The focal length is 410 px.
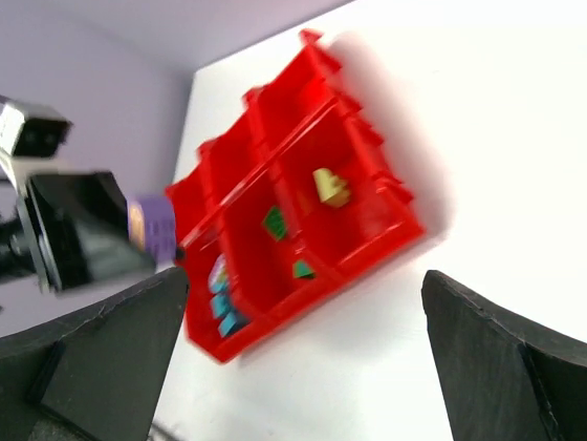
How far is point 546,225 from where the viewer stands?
354 mm

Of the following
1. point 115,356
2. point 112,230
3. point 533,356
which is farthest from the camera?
point 112,230

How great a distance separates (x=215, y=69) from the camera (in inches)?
32.98

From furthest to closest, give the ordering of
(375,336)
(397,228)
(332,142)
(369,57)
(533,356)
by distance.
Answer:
(369,57) → (332,142) → (375,336) → (397,228) → (533,356)

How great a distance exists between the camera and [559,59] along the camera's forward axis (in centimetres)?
37.3

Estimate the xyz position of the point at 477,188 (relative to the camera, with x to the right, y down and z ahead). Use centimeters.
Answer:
(18.7, -3.2, 40.7)

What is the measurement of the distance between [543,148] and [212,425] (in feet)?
1.911

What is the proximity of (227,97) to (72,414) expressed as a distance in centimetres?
75.4

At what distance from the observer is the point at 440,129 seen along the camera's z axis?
450mm

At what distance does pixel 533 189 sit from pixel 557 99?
0.087 metres

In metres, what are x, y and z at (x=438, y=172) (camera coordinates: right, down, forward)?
(0.158, -0.052, 0.441)

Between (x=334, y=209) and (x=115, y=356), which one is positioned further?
(x=334, y=209)

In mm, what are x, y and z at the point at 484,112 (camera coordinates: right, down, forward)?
(199, -112, 416)

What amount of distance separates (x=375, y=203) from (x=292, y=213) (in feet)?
0.328

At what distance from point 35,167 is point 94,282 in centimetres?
10.5

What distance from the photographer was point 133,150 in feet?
2.846

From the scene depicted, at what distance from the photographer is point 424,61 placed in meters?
0.482

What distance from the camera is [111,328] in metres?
0.099

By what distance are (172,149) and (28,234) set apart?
2.032 ft

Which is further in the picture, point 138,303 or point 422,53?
point 422,53

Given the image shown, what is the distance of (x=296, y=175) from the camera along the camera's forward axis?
0.520 metres

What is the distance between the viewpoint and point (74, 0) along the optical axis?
29.03 inches

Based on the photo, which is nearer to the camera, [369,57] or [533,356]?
[533,356]
